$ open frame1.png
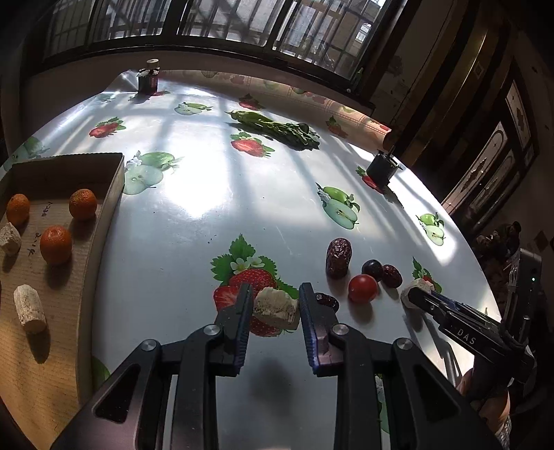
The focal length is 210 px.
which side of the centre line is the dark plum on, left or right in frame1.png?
right
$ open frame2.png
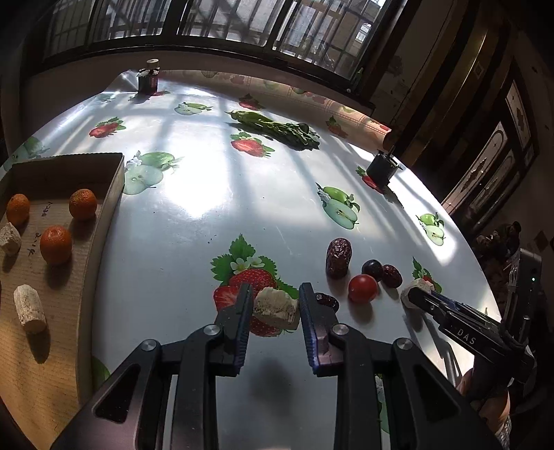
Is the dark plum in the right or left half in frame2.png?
right
